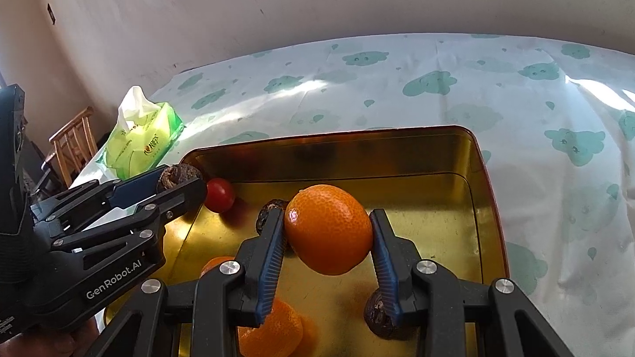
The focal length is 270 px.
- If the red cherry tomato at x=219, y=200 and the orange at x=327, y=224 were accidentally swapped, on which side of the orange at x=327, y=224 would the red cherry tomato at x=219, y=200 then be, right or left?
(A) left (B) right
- B
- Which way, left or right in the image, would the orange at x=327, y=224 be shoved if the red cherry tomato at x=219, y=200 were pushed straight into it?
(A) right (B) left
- A
